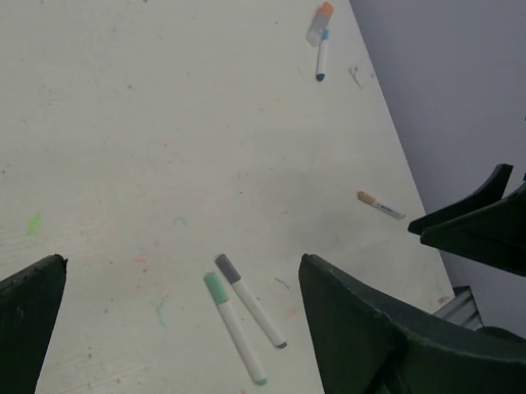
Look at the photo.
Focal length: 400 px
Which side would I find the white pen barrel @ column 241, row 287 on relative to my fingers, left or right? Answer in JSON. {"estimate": "right"}
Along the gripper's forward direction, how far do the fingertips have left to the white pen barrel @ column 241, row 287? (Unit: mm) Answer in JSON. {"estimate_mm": 126}
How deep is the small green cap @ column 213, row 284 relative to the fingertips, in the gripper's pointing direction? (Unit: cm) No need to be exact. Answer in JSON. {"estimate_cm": 12}
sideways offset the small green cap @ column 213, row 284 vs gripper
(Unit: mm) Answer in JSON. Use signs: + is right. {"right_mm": 17}
